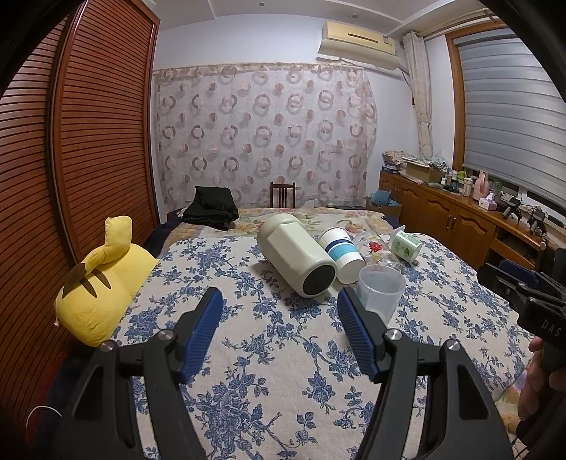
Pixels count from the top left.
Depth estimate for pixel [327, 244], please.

I'd estimate 36.7 cm.

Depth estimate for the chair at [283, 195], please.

I'd estimate 219.9 cm.

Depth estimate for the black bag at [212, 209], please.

I'd estimate 124.2 cm.

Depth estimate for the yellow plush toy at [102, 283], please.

I'd estimate 43.7 cm.

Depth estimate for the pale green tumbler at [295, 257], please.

I'd estimate 30.0 cm.

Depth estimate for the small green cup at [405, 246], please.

I'd estimate 38.8 cm.

